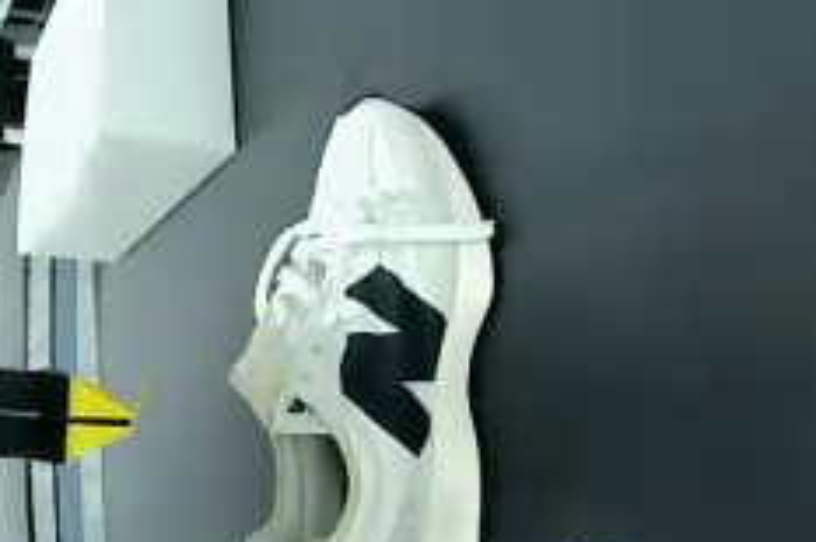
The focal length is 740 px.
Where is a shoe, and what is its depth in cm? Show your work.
Location: (372, 295)
Edge pixels: (251, 339), (472, 350)
Size in pixels = √((472 - 251)² + (350 - 339)²) = 221 px
Actual size ≈ 12.1 cm
Depth = focal length × actual size / size in pixels = 740 × 12.1 / 221 = 40.5 cm
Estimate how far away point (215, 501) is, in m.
0.698
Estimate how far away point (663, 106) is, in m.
0.310
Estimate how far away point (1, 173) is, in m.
3.638
